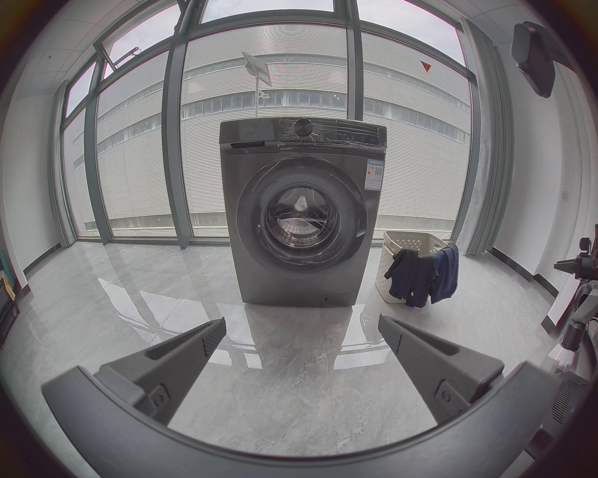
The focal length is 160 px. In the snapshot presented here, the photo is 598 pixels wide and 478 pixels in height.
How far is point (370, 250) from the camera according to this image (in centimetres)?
142.1

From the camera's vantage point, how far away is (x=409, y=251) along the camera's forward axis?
2.138 feet

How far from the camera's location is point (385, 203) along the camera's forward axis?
54.76 inches

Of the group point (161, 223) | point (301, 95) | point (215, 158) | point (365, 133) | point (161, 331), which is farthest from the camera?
point (161, 223)

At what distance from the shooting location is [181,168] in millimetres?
1184

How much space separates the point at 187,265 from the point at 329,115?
159.1cm

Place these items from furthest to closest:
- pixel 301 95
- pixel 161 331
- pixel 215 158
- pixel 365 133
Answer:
pixel 215 158 → pixel 301 95 → pixel 161 331 → pixel 365 133

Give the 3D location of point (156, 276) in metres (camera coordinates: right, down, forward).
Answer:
(-1.046, 0.280, 0.943)

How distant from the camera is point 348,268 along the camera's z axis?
2.283ft

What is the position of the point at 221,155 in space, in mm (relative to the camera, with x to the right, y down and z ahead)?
(-275, -298, 507)

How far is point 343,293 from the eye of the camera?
2.492 feet

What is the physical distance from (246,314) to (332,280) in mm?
460

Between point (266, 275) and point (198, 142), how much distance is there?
1264 mm

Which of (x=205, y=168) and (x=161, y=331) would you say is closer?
(x=161, y=331)

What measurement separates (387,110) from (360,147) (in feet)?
3.550

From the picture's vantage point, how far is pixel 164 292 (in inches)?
32.52

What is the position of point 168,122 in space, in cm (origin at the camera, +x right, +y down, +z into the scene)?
(-105.1, -94.4, 90.5)

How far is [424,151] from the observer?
1.173m

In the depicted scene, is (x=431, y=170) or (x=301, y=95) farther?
(x=431, y=170)

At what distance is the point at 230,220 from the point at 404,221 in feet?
5.222

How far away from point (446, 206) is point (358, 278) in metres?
1.607

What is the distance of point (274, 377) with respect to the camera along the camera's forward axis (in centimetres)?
48.4

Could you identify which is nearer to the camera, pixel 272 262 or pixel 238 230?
pixel 238 230
